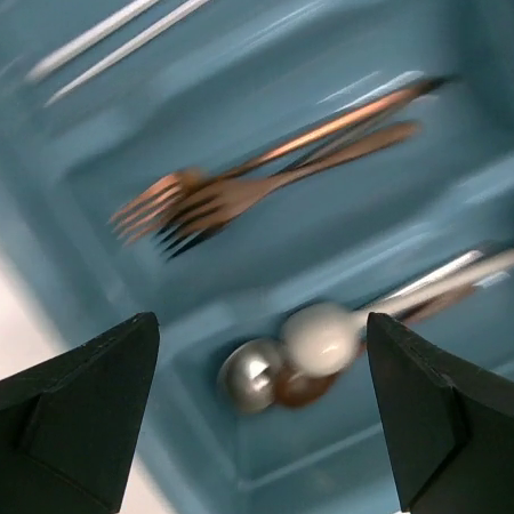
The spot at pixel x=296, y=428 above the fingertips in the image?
No.

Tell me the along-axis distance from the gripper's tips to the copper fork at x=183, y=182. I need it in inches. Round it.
Around 5 in forward.

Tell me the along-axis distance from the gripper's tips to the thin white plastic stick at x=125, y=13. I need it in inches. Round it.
Around 8 in forward.

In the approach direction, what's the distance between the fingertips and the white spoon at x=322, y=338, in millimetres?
It's 65 mm.

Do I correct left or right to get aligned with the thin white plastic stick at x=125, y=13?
The answer is left.

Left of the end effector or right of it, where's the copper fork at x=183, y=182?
It's left for the copper fork at x=183, y=182.

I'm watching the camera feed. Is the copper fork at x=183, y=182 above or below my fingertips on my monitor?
The copper fork at x=183, y=182 appears above the fingertips in the photo.

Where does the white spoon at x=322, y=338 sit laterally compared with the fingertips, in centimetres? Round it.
4 cm right to line up with the white spoon at x=322, y=338.

